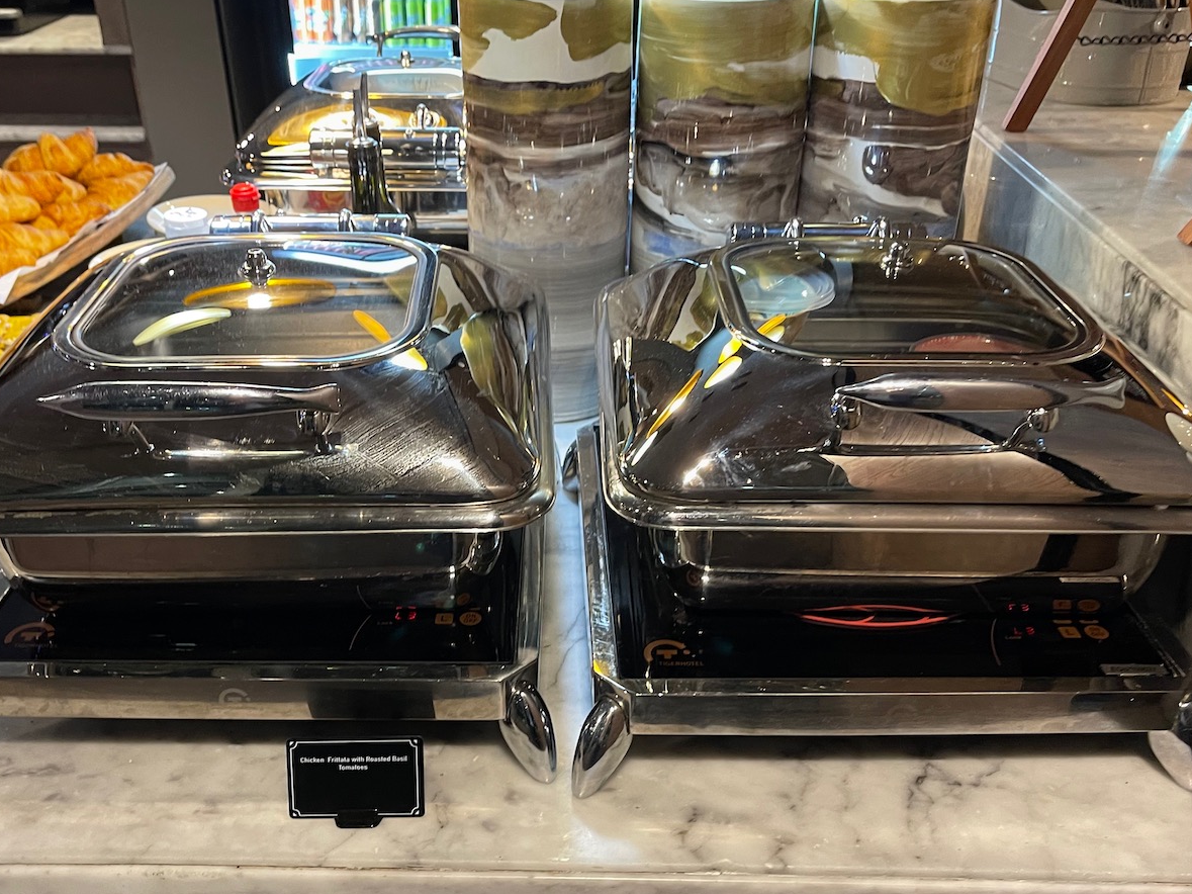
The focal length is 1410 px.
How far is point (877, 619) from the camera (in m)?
1.004
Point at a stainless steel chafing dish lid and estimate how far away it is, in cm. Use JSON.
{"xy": [259, 397], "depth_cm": 90.3}
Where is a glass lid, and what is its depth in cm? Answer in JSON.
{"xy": [887, 397], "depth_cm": 90.4}
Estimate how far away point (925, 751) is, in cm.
103.3
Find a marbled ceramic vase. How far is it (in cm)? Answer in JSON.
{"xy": [552, 149], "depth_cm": 123.3}
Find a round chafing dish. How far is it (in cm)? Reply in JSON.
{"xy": [397, 118], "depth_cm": 164.0}
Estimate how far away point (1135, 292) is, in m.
1.098
